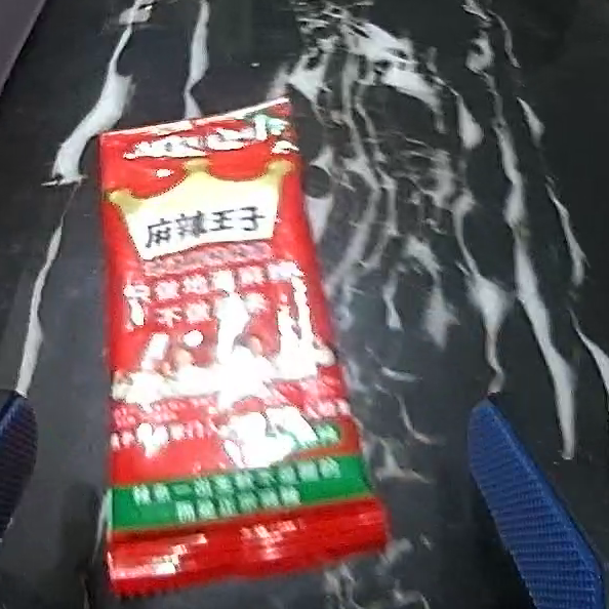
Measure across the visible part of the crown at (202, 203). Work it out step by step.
Physical span ≈ 4.3 cm
Edge pixels: (122, 217), (279, 190)
Span in the image = √((279 - 122)² + (217 - 190)²) = 159 px
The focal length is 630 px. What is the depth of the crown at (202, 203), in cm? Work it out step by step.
Distance from the camera = focal length × physical span / span in the image = 630 × 4.3 / 159 = 17.0 cm
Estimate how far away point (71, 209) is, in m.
0.183
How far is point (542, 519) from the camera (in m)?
0.078
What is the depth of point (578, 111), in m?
0.193
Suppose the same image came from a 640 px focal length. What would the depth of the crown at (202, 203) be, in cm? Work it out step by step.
Distance from the camera = focal length × physical span / span in the image = 640 × 4.3 / 159 = 17.3 cm
